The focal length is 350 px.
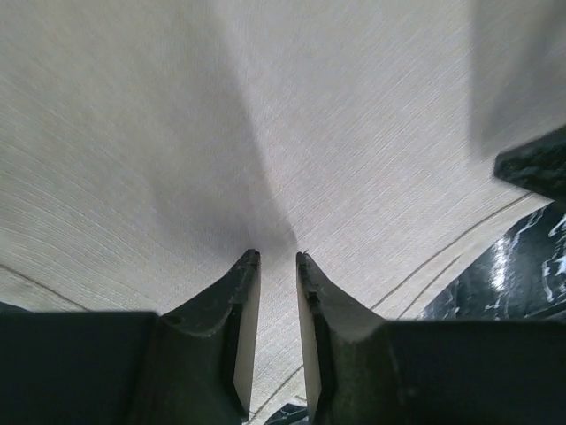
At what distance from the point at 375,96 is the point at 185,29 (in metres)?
0.072

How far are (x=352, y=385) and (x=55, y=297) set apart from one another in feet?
0.463

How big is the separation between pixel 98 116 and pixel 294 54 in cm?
7.0

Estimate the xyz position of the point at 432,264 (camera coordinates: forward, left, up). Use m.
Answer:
(0.182, -0.078, -0.026)

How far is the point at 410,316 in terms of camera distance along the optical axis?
19.6 centimetres

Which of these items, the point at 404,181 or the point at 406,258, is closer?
the point at 404,181

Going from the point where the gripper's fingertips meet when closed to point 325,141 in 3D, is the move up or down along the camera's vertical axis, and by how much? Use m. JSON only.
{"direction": "up", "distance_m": 0.049}

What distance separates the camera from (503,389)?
0.099ft

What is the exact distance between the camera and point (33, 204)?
124mm

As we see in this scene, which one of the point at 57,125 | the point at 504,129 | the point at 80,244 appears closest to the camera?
the point at 57,125

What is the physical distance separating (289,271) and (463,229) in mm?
93

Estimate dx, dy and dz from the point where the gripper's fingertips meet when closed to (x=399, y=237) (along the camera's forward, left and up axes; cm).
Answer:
(2.0, -5.8, 0.9)

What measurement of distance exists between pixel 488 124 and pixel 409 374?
156 mm

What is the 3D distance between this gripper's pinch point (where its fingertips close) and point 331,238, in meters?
0.027

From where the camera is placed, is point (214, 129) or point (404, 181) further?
point (404, 181)

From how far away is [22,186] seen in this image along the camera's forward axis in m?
0.121

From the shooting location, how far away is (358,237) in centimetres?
16.3

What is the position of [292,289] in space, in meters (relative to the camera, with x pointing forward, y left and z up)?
(0.166, -0.004, -0.036)

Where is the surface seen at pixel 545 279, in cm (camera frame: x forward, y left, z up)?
(22.3, -17.1, -4.2)

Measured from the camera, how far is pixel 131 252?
14.2 centimetres

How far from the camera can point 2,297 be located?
0.137 meters

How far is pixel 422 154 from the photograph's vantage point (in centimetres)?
15.1

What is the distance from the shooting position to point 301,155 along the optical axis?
137mm

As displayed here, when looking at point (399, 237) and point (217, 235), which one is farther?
point (399, 237)

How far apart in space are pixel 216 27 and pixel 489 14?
0.344 feet

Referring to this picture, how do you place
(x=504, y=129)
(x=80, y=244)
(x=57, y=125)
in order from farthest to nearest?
1. (x=504, y=129)
2. (x=80, y=244)
3. (x=57, y=125)

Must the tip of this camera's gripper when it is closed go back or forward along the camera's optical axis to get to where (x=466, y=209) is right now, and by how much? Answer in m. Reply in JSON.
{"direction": "forward", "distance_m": 0.022}
